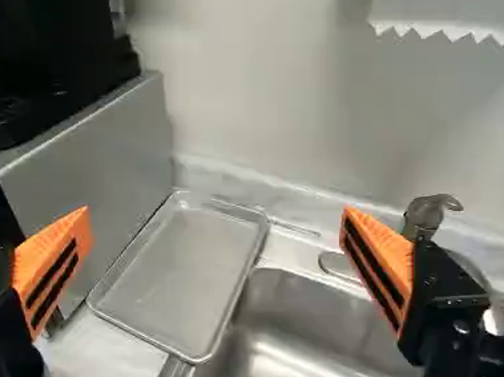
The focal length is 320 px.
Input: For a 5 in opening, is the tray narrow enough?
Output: no
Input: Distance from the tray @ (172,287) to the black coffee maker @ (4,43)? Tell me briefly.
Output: They're about 18.5 in apart.
